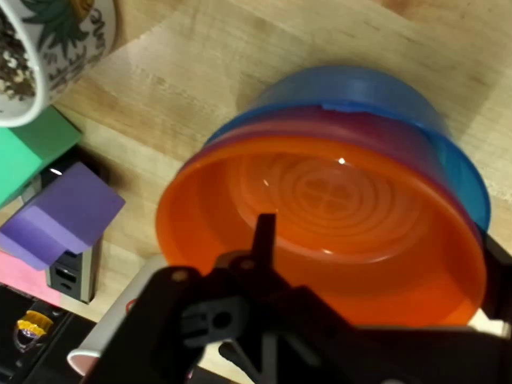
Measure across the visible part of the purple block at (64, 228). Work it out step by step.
Physical size ≈ 3.9 cm
Opposite edges: (36, 196), (84, 250)
Size in pixels = √((84 − 36)² + (250 − 196)²) = 72 px
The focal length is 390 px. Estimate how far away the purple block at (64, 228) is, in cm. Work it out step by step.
Distance from the camera = focal length × physical size ÷ size in pixels = 390 × 3.9 ÷ 72 = 21.1 cm
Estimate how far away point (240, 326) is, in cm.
11.6
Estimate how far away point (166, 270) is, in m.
0.110
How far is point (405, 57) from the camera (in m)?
0.162
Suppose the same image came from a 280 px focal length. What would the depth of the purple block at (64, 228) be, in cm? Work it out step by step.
Distance from the camera = focal length × physical size ÷ size in pixels = 280 × 3.9 ÷ 72 = 15.2 cm
